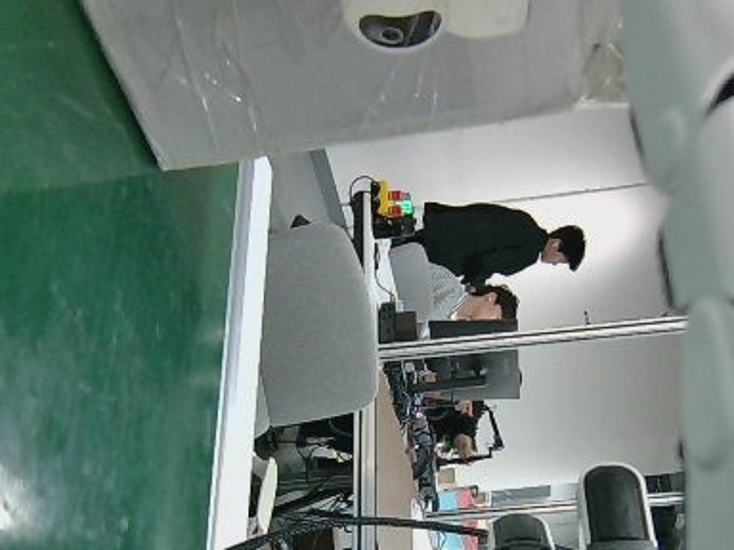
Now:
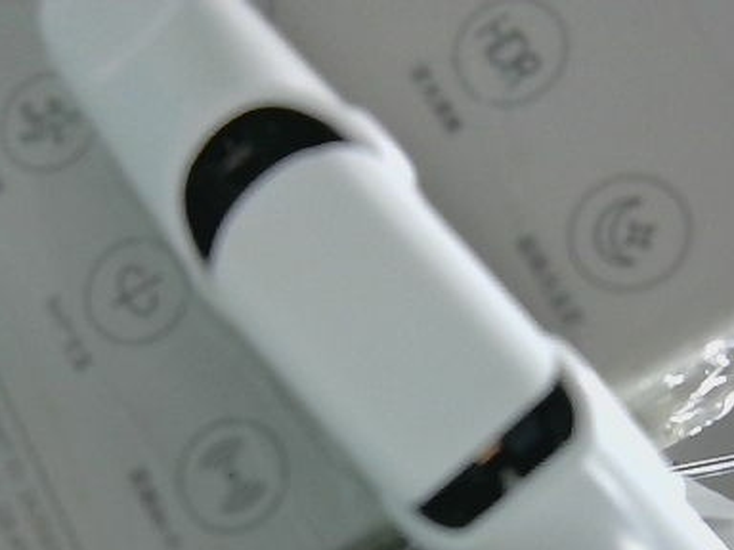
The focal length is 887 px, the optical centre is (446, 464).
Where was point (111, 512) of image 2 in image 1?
out of view
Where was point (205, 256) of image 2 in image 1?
moved
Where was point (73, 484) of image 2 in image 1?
out of view
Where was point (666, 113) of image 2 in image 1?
out of view
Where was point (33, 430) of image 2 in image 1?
out of view
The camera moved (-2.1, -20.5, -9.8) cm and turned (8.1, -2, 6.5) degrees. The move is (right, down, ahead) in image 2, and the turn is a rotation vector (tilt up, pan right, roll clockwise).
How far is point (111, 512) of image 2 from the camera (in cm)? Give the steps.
Same point in image 1: out of view, so can't triangulate
Depth ≈ 17.0 cm
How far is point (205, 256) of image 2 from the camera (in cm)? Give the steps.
Same point in image 1: it moved, so can't triangulate
Depth ≈ 14.1 cm
